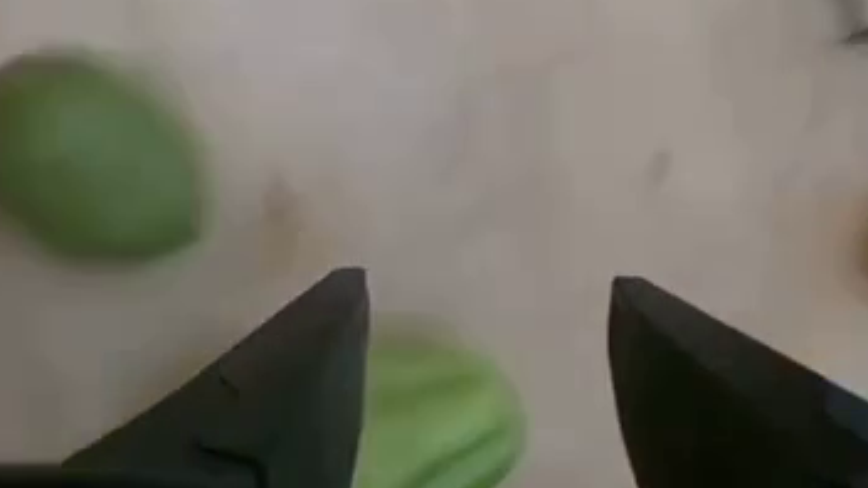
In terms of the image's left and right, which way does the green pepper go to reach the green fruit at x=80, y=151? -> Left.
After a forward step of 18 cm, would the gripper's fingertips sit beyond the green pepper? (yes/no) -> Yes.
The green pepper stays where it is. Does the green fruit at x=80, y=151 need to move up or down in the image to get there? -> Down.
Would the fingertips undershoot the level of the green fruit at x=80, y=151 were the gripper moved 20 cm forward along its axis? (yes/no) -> No.
